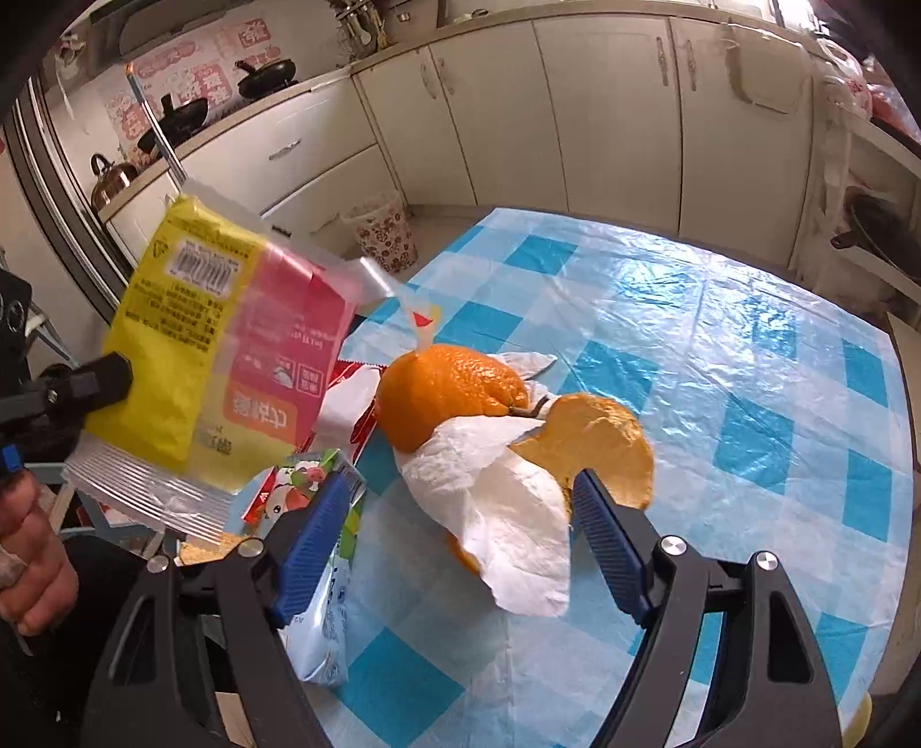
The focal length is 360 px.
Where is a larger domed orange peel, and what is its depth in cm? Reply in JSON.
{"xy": [444, 392], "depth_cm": 19.8}
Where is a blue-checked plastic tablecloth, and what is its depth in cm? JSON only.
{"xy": [749, 357], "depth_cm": 19.2}
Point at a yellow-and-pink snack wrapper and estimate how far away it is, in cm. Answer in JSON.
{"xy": [213, 346], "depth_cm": 10.9}
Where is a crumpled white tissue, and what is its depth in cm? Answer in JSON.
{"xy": [507, 507], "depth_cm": 13.4}
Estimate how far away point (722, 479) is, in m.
0.16
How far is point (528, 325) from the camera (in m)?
0.27
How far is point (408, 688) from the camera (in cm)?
13.0
